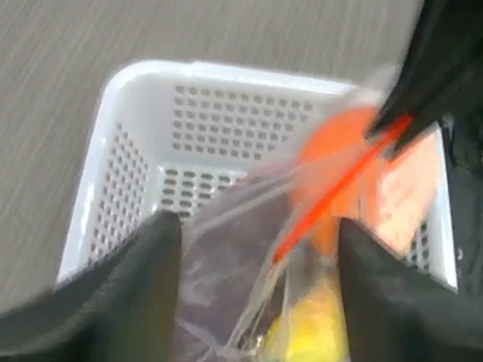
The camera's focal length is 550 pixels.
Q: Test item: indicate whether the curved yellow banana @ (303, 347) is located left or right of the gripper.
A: To bring the tool in line with the curved yellow banana @ (303, 347), nudge it right.
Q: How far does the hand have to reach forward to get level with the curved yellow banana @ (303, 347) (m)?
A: The approach-axis offset between the TCP and the curved yellow banana @ (303, 347) is 0.009 meters.
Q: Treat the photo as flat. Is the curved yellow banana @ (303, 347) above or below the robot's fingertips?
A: In the photo, the curved yellow banana @ (303, 347) is below the robot's fingertips.
